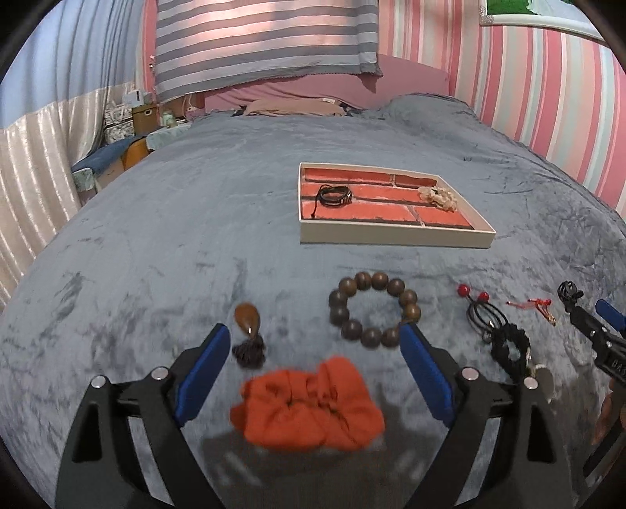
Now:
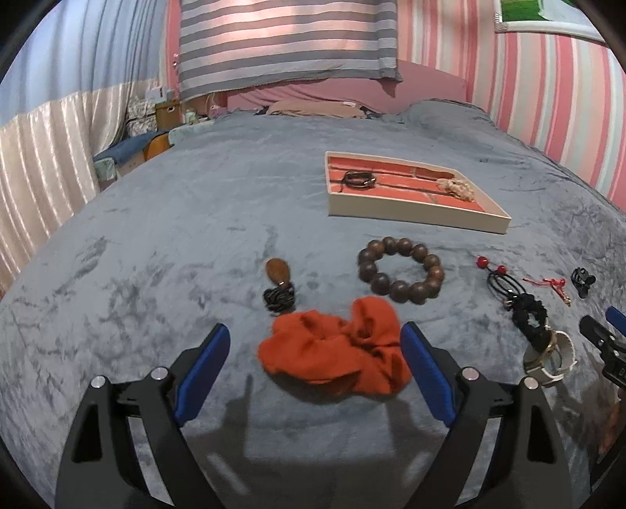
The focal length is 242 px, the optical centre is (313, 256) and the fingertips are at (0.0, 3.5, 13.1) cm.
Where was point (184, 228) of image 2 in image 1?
[156, 264]
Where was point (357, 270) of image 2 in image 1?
[328, 312]
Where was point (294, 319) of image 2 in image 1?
[261, 383]
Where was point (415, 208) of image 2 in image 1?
[393, 231]
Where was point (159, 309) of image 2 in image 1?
[137, 361]
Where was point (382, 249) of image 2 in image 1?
[355, 288]
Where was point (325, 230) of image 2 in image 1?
[296, 263]
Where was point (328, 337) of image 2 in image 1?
[294, 404]
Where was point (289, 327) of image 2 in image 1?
[256, 394]
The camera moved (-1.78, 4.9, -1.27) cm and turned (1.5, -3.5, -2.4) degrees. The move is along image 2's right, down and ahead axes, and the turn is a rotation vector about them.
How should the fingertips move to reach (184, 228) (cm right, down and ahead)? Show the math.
Match in image 1: (156, 264)
Lens distortion: too large to triangulate
Estimated depth ≈ 30.1 cm
Right of the camera ≈ -18.0 cm
Down from the camera ≈ -3.9 cm
From the fingertips = (right, down, depth) - fingertips = (-18.0, -3.9, 30.1) - (0.0, 3.5, 13.1) = (-18.0, -7.4, 17.0) cm
Between the fingers? no
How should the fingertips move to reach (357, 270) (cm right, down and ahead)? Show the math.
Match in image 1: (328, 312)
Lens distortion: small
With the camera's turn undone = (328, 312) rotated by (-1.5, 3.5, 2.4) degrees = (341, 320)
Shift in y = 320 - 270 = 50 px
Pixels from centre = 320 - 256 = 64 px
Depth = (focal length * move down - pixels from centre * move ahead) / shift = (242 * 4.9 - 64 * (-1.27)) / 50 = (1185.8 - (-81.28)) / 50 = 1267.08 / 50 = 25.3 cm
Right of the camera = (x - centre x) * depth / focal length = (357 - 313) * 25.3 / 242 = 4.6 cm
Down from the camera = (y - centre y) * depth / focal length = (270 - 256) * 25.3 / 242 = 1.5 cm
From the fingertips = (right, down, depth) - fingertips = (4.6, 1.5, 25.3) - (0.0, 3.5, 13.1) = (4.6, -2.0, 12.2) cm
Between the fingers? no
